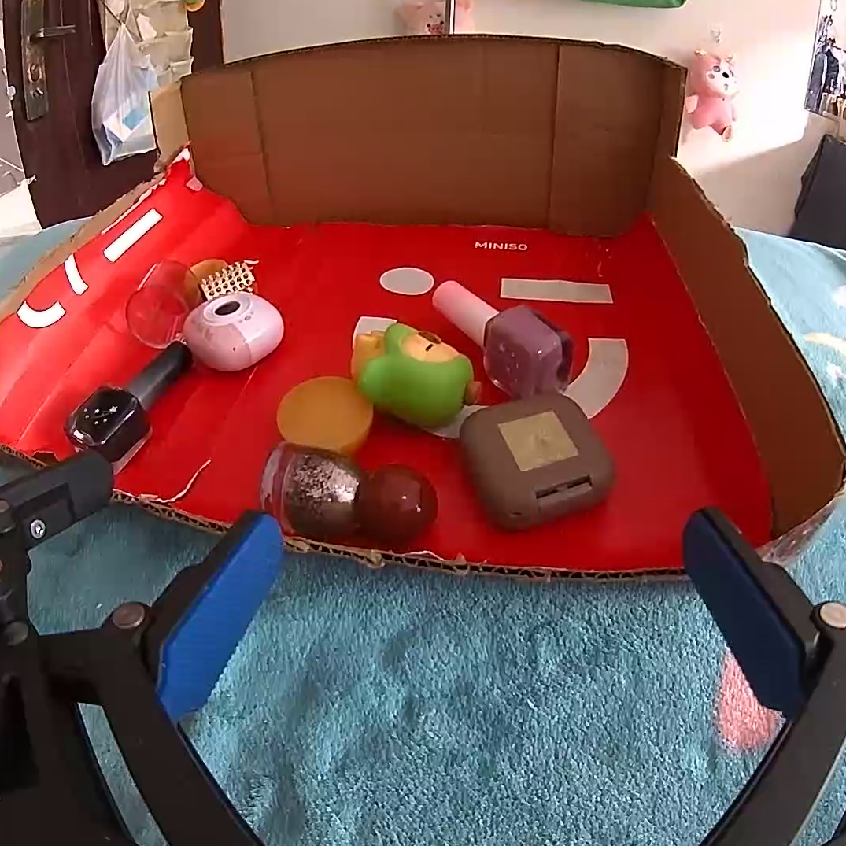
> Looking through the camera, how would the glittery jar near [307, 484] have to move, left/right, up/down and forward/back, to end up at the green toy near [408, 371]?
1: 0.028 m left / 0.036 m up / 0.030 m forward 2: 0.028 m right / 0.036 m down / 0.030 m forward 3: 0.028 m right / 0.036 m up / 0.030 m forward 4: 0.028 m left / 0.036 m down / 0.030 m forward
3
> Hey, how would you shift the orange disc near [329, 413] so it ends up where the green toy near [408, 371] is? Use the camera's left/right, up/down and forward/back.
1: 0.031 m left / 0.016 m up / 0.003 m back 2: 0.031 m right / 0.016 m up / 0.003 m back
2
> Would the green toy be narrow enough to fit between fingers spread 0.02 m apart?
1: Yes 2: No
2
